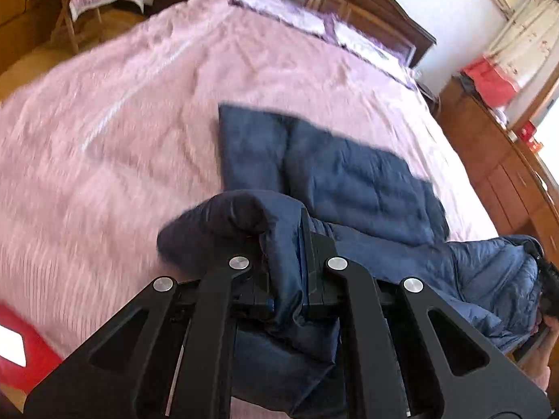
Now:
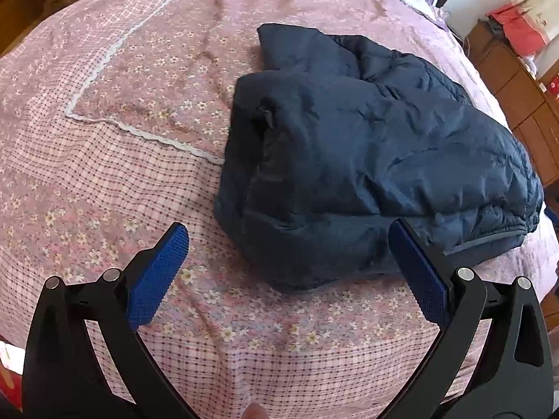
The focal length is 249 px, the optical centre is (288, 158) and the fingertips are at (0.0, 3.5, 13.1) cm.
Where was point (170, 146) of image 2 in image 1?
[149, 183]
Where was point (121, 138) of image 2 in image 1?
[118, 173]
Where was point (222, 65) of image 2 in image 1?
[190, 133]
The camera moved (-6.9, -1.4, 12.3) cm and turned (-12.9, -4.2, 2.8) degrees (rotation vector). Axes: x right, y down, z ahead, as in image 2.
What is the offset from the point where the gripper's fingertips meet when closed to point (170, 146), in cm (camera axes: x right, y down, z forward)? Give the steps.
Match in image 1: (149, 183)
Lens distortion: too large to triangulate
Depth by eye ≈ 21.5 cm
Right of the camera ≈ -11.1 cm
Down from the camera ≈ -1.1 cm
Offset = (right, down, depth) - fingertips = (-11.1, -1.1, 21.5) - (0.0, 3.5, 13.1) = (-11.1, -4.6, 8.4) cm
Between the fingers? no
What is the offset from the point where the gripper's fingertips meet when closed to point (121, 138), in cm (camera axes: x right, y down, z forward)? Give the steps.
Match in image 1: (118, 173)
Lens distortion: too large to triangulate
Depth by eye ≈ 20.1 cm
Right of the camera ≈ -16.2 cm
Down from the camera ≈ -2.0 cm
Offset = (right, down, depth) - fingertips = (-16.2, -2.0, 20.1) - (0.0, 3.5, 13.1) = (-16.2, -5.5, 7.0) cm
Between the fingers? no
